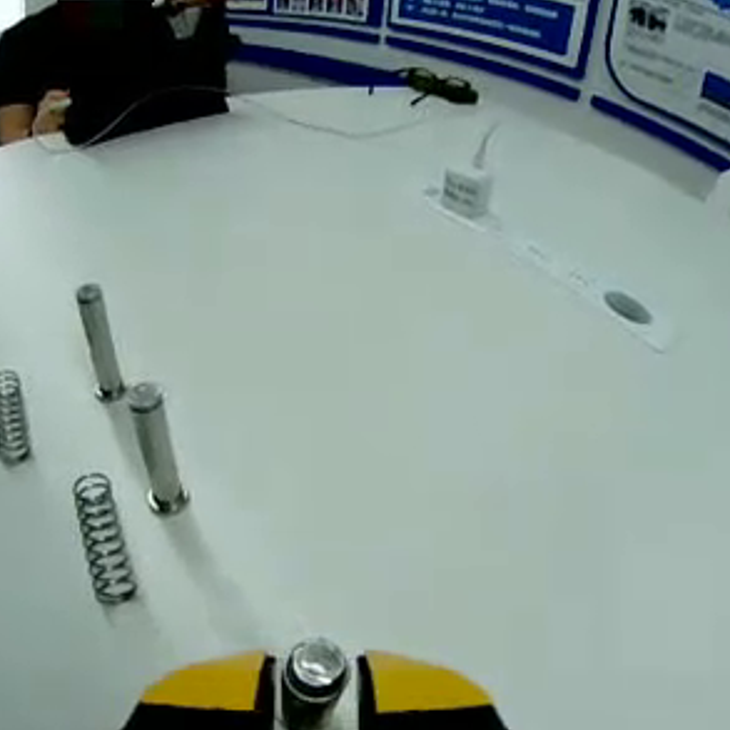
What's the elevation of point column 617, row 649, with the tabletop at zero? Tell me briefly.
It's 0.0 cm up.

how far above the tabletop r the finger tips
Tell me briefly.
The tips are 4.0 cm up.

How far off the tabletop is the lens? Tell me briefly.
It's 17.1 cm up.

